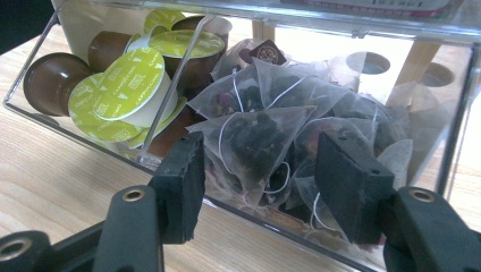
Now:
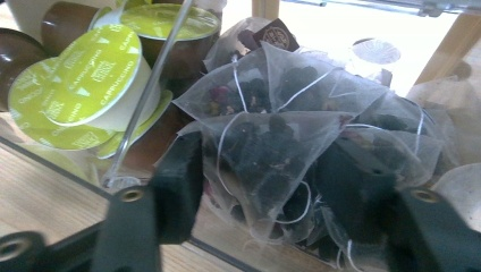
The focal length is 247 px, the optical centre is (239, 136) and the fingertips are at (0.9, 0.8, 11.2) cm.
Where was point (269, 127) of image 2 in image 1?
[257, 121]
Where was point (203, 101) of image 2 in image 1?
[211, 104]
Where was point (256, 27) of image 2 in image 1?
[253, 46]
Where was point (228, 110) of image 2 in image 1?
[229, 110]
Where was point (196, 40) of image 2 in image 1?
[205, 57]
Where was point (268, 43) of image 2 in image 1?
[258, 59]
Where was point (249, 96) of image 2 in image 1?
[245, 100]
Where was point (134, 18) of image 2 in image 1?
[159, 42]
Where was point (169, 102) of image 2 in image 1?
[184, 104]
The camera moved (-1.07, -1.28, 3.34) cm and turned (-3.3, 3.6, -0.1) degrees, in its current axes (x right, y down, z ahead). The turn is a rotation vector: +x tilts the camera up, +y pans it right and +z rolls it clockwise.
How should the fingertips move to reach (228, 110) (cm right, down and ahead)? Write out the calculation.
Same point in image 1: (229, 110)
Lens distortion: small
Without the rotation = (229, 110) rotated by (3.3, -3.6, 0.1) degrees = (213, 95)
Shift in x = 213 - 228 = -15 px
Pixels from centre = 213 - 239 = -26 px
Depth = (focal length * move right - pixels from centre * move ahead) / shift = (247 * (-1.07) - (-26) * 3.34) / (-15) = (-264.29 - (-86.84)) / (-15) = -177.45 / (-15) = 11.8 cm
Right of the camera = (x - centre x) * depth / focal length = (228 - 239) * 11.8 / 247 = -0.5 cm
Down from the camera = (y - centre y) * depth / focal length = (110 - 136) * 11.8 / 247 = -1.2 cm
Offset = (right, down, depth) - fingertips = (-0.5, -1.2, 11.8) - (0.9, 0.8, 11.2) = (-1.4, -2.0, 0.6) cm
Between the fingers? maybe
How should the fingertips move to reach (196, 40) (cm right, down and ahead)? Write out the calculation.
Same point in image 1: (205, 57)
Lens distortion: small
Without the rotation = (205, 57) rotated by (3.3, -3.6, 0.1) degrees = (188, 40)
Shift in x = 188 - 196 = -8 px, too small to triangulate
Estimated depth ≈ 12.5 cm
Right of the camera = (x - centre x) * depth / focal length = (196 - 239) * 12.5 / 247 = -2.2 cm
Down from the camera = (y - centre y) * depth / focal length = (40 - 136) * 12.5 / 247 = -4.9 cm
Offset = (right, down, depth) - fingertips = (-2.2, -4.9, 12.5) - (0.9, 0.8, 11.2) = (-3.1, -5.7, 1.3) cm
Between the fingers? no
